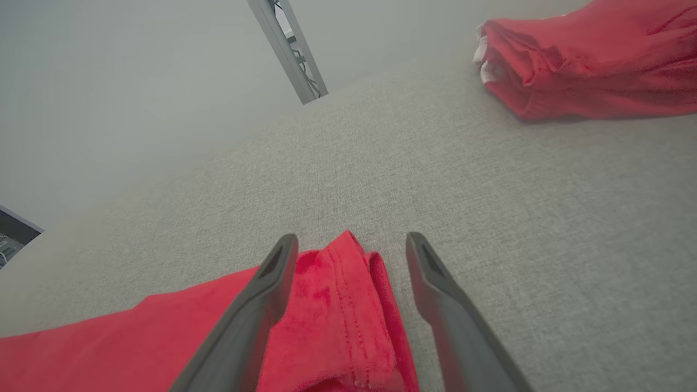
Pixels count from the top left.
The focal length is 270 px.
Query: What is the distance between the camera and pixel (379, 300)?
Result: 5.1 inches
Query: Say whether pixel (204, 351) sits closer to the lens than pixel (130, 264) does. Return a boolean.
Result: true
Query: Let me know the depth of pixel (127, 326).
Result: 6.7 inches
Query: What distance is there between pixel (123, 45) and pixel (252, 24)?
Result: 10.5 inches
